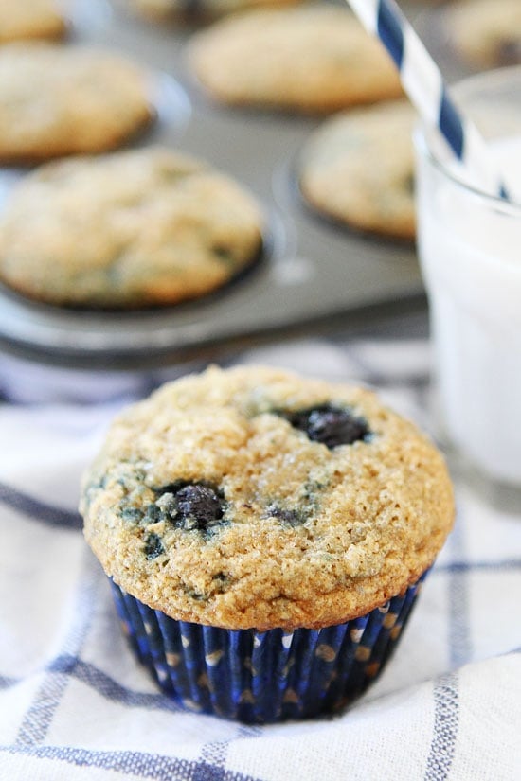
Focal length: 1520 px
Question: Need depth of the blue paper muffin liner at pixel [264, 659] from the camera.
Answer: I'd say 30.7 centimeters.

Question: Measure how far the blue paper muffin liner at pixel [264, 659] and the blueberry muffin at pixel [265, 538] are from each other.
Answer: They're about 2.5 centimeters apart.

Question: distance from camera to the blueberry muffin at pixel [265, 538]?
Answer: Its depth is about 30.2 centimeters.

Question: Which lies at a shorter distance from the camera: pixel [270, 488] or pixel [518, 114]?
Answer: Pixel [270, 488], it seems.

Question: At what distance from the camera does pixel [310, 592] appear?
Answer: Its depth is about 29.5 centimeters.

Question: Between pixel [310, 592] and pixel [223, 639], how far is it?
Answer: About 2.1 centimeters, straight-line.

